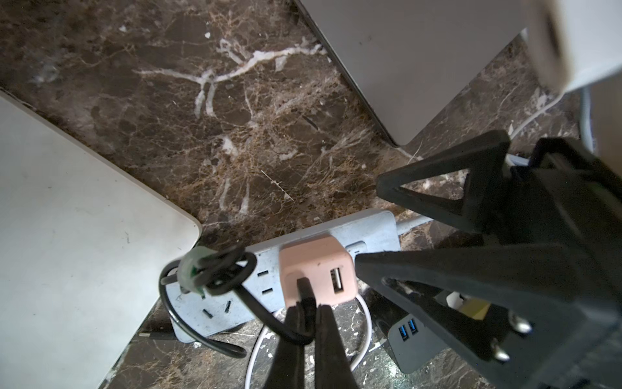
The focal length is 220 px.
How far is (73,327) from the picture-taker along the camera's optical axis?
0.144 metres

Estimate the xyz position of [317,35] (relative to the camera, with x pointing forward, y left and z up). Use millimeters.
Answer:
(172, -8, 117)

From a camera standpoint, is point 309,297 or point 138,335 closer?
point 309,297

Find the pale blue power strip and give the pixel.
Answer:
(232, 303)

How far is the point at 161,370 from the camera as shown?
170mm

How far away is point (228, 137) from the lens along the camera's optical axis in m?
0.170

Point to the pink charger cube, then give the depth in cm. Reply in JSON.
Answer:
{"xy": [317, 269], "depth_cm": 11.3}

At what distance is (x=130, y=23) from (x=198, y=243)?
0.153 m

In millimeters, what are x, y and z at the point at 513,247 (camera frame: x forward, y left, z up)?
(79, -74, -18)

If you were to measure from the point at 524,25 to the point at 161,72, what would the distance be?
32.4 cm

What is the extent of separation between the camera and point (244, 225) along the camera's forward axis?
0.579 ft

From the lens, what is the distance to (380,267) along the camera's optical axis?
0.350 ft

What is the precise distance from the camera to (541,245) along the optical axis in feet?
0.244

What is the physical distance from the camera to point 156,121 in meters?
0.158

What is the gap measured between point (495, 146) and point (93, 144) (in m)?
0.258

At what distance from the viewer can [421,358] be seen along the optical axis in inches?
7.36

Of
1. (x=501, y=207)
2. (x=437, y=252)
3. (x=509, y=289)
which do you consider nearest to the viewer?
(x=509, y=289)

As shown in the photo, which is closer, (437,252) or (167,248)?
(437,252)

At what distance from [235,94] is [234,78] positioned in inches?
0.43
